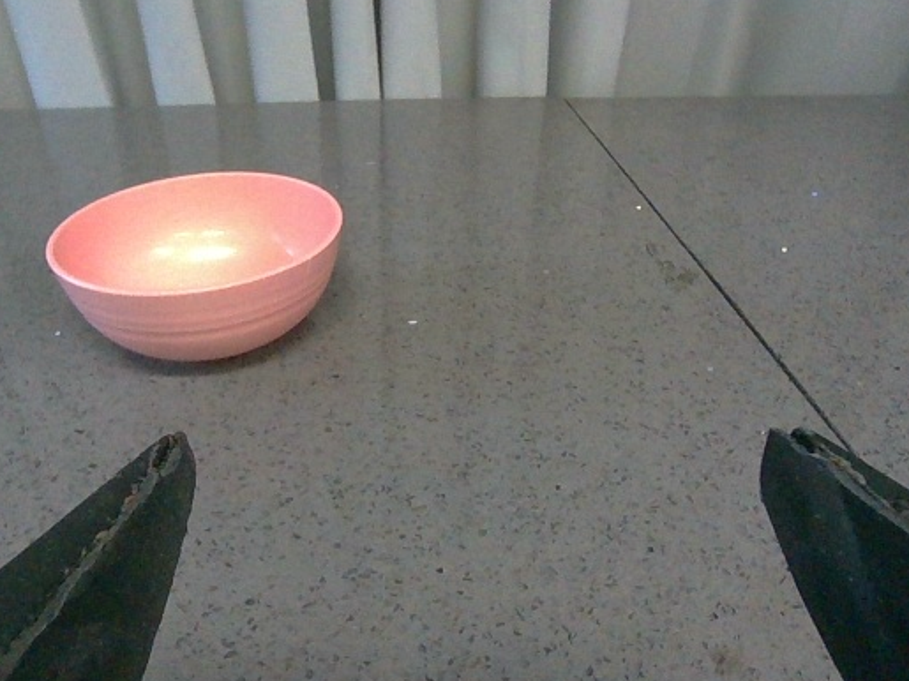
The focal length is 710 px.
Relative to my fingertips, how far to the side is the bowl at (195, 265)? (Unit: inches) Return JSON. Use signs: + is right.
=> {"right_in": -5}
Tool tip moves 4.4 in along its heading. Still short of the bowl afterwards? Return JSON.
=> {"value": true}
